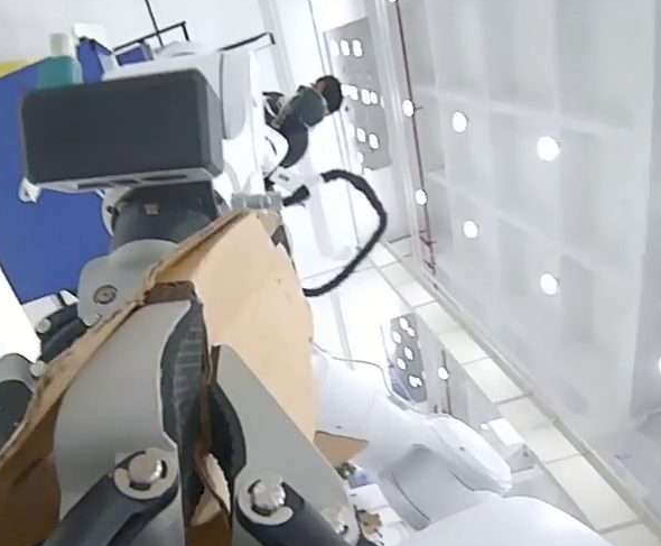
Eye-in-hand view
The distance between the camera and the spot at [35, 288] comes out to 1.60m.
The spot at [469, 307] has a depth from the camera of 7.79m.
The image puts the spot at [288, 18] at a depth of 7.63m.
